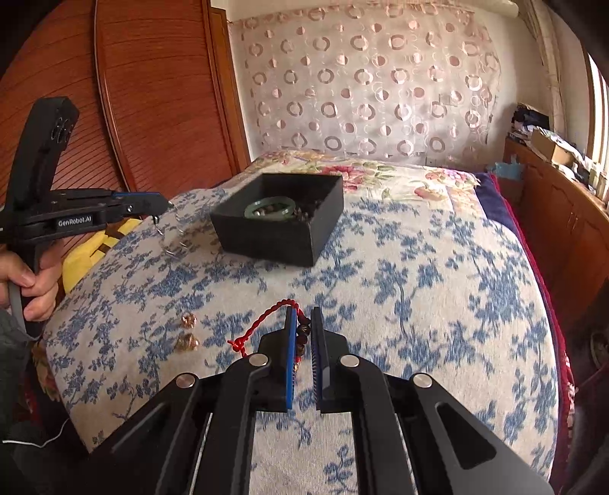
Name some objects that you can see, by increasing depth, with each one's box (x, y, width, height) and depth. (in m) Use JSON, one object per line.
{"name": "floral blanket", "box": [46, 188, 512, 307], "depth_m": 0.198}
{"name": "black box", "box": [210, 174, 134, 93], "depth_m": 0.236}
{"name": "green jade bangle", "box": [244, 196, 52, 25], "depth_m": 0.339}
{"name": "floral blanket", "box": [225, 150, 260, 67], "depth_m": 0.963}

